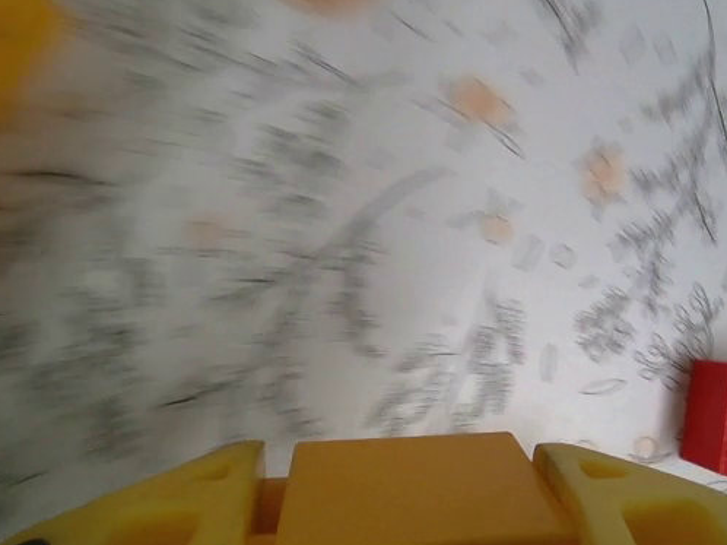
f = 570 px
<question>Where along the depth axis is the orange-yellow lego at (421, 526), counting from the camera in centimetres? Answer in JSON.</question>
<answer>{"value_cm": 6.9}</answer>
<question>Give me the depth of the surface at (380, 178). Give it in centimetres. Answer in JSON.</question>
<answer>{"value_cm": 17.5}</answer>
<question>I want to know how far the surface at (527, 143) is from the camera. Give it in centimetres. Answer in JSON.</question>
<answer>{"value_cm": 17.8}</answer>
